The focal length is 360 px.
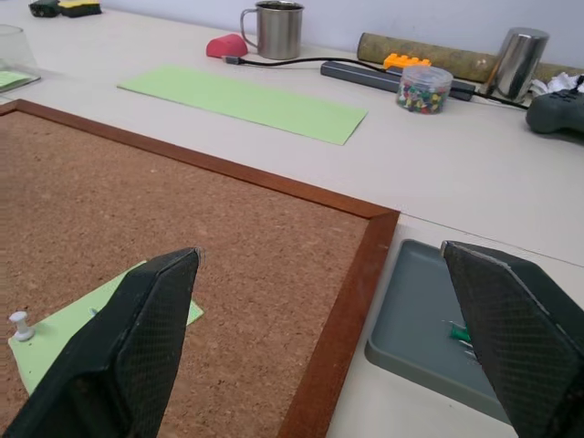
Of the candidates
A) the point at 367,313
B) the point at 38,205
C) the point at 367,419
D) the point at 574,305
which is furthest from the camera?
the point at 38,205

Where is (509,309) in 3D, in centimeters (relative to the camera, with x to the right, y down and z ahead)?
(4.4, 1.7, 7.1)

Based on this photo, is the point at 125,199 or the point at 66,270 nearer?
the point at 66,270

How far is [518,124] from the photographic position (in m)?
0.424

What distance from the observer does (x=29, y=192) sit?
0.836ft

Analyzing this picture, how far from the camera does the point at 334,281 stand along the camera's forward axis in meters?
0.210

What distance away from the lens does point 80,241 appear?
222 millimetres

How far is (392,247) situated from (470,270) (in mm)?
158

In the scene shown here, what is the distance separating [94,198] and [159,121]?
0.434 ft

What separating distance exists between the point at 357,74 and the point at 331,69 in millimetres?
37

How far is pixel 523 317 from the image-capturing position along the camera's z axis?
67mm

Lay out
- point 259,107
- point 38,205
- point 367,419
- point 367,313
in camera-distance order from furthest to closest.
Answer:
point 259,107, point 38,205, point 367,313, point 367,419

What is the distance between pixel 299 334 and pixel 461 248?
0.110 metres

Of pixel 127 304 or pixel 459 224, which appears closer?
pixel 127 304

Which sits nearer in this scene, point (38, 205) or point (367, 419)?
point (367, 419)

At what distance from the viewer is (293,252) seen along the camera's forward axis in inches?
8.87

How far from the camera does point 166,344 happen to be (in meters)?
0.076

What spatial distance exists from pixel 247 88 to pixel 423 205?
0.275 meters

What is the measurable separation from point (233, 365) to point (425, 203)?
19.5cm

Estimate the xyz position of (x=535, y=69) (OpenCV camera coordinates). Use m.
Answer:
(0.317, -0.196, 0.453)

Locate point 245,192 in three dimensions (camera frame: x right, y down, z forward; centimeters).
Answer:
(-3.1, -2.2, 27.0)

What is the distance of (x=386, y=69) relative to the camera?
0.498m

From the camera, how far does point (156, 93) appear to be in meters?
0.411
